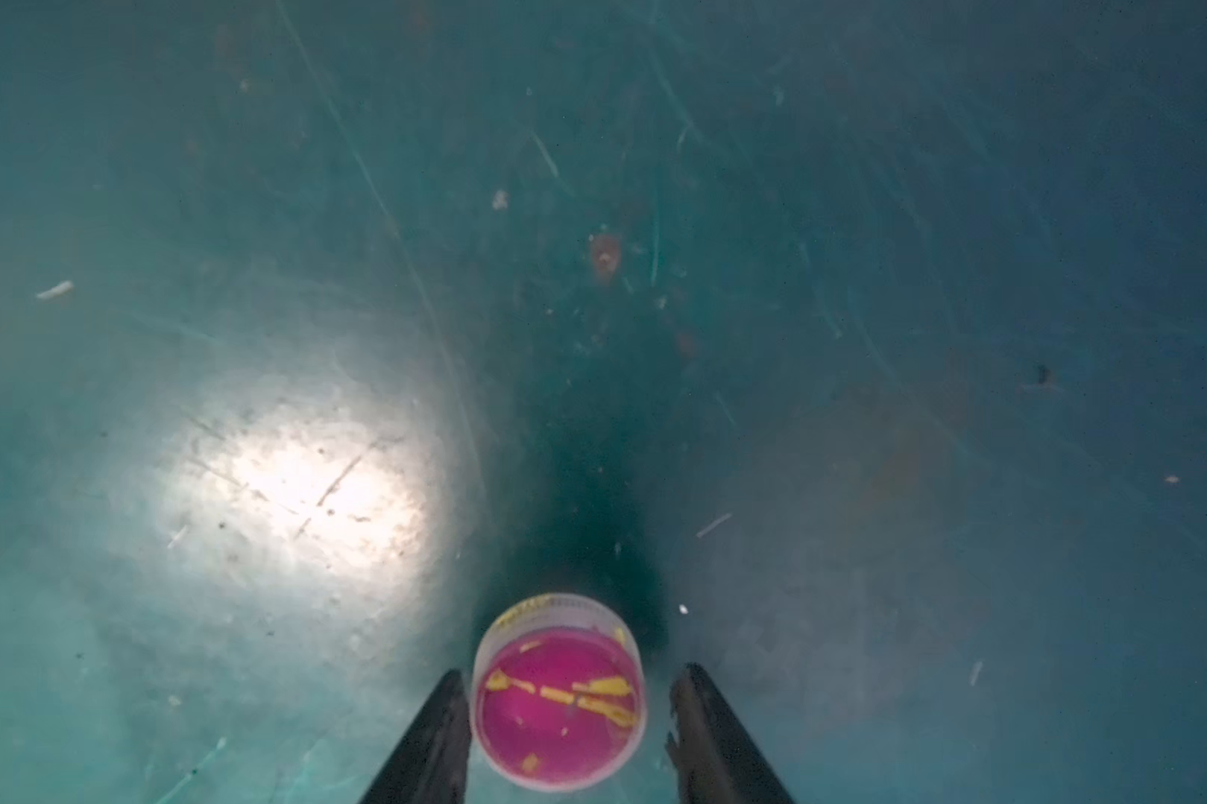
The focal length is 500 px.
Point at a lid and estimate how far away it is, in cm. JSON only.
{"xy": [559, 702], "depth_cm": 8.4}
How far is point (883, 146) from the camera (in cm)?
8.5
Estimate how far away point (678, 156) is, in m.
0.083
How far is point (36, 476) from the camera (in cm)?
9.0
